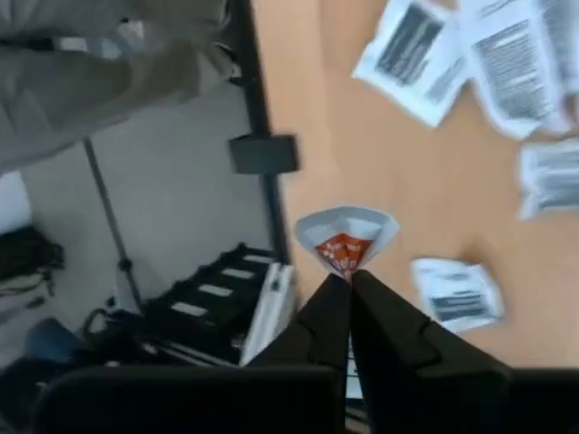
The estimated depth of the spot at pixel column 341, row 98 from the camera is 23 cm.
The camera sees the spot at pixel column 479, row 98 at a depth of 19 cm.
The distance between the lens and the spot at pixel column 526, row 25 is 16 cm.
